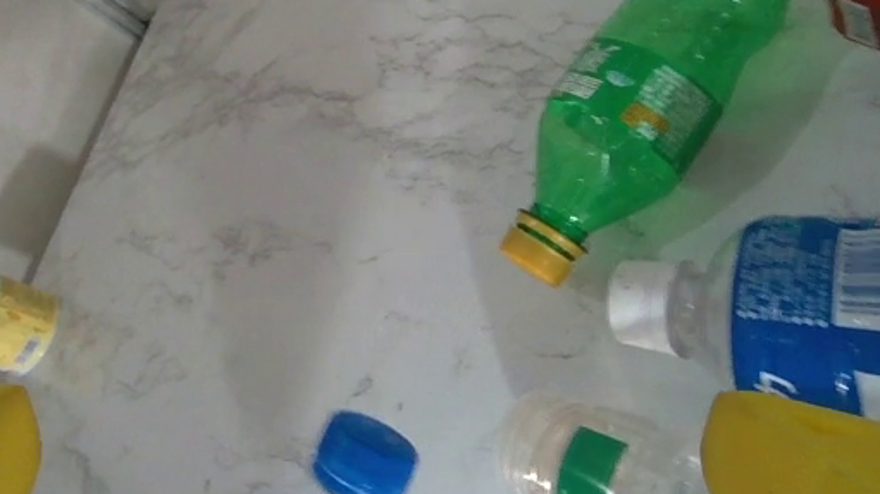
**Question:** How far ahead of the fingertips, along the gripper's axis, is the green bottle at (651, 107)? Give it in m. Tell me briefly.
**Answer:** Approximately 0.168 m.

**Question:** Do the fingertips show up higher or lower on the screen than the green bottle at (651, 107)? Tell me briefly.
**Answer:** The fingertips are lower in the image.

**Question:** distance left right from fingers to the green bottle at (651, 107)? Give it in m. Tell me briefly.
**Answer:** Around 0.103 m right.

